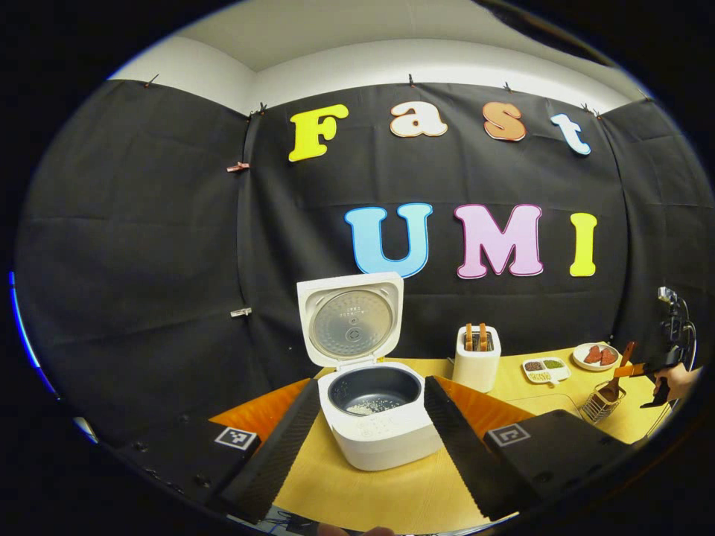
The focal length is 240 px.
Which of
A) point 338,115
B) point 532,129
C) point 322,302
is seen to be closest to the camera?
point 322,302

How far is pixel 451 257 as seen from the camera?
0.825 m

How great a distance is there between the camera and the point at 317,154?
3.046 ft

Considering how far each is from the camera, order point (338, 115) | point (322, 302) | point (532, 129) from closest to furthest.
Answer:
point (322, 302) → point (532, 129) → point (338, 115)

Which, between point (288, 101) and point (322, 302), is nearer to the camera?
point (322, 302)

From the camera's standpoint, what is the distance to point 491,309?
2.568ft

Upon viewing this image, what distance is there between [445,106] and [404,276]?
2.854 feet

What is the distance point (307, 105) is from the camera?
0.928 meters

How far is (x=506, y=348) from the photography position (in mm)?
764

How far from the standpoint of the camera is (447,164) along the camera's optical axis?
0.795m

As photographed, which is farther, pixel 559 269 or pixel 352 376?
pixel 559 269

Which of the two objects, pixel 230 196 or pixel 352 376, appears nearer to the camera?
pixel 352 376

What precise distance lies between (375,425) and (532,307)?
0.782 m

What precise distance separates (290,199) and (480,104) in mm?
984

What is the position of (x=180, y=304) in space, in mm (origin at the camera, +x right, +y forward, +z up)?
(-632, 672, -141)

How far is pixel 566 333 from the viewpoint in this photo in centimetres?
65.9

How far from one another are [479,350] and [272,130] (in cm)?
137.4

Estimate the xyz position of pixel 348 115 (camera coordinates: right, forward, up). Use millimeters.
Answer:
(-47, 884, 796)

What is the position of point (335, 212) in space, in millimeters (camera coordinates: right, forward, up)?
(-89, 931, 253)

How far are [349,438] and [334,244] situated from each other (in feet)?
2.594

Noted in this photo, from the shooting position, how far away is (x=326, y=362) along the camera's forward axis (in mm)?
518

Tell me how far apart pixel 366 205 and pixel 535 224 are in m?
0.662

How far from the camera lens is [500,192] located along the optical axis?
0.735m
